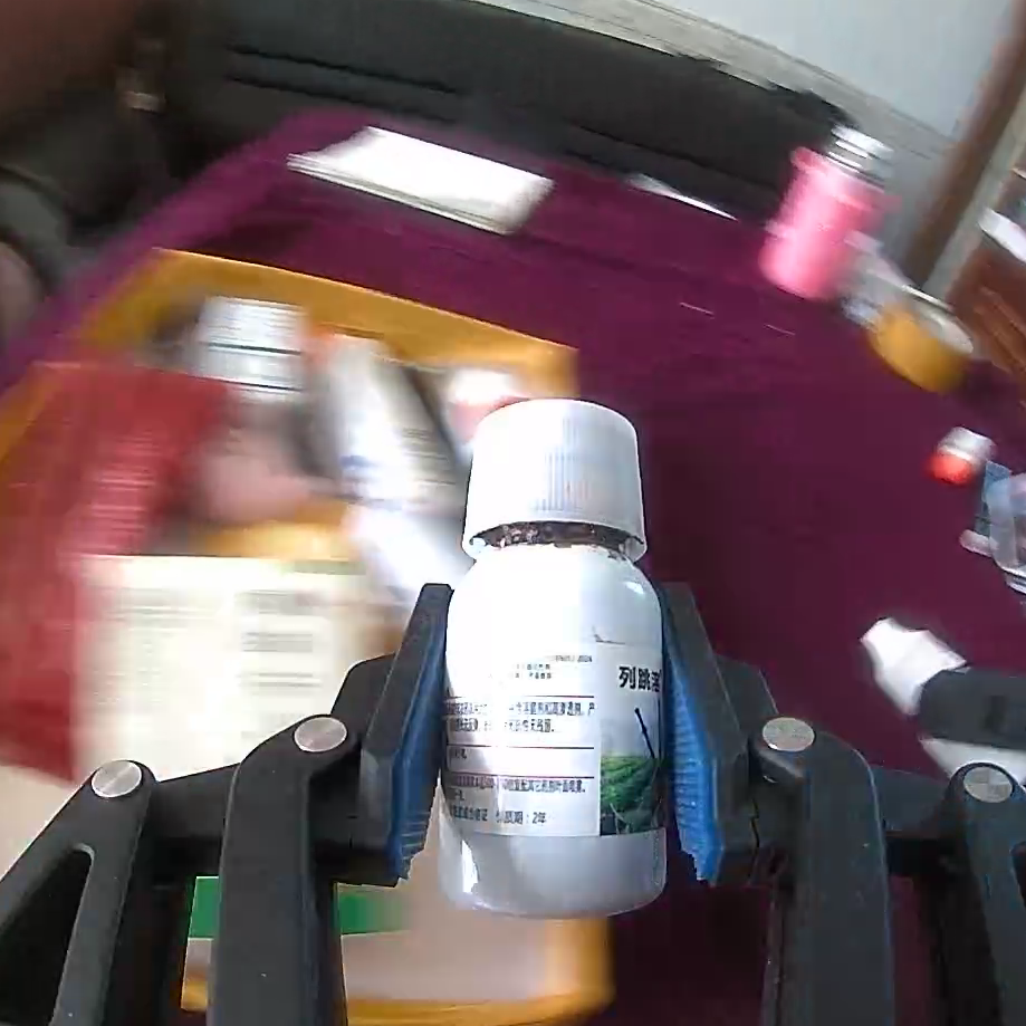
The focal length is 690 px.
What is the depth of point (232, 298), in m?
0.32
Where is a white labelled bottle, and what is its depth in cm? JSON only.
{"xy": [554, 778], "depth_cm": 8.1}
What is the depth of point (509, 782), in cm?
8.2
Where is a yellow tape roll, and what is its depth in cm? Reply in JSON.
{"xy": [920, 339], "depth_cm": 58.7}
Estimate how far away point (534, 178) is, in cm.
66.4
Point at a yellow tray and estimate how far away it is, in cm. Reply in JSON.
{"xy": [578, 975], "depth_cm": 15.1}
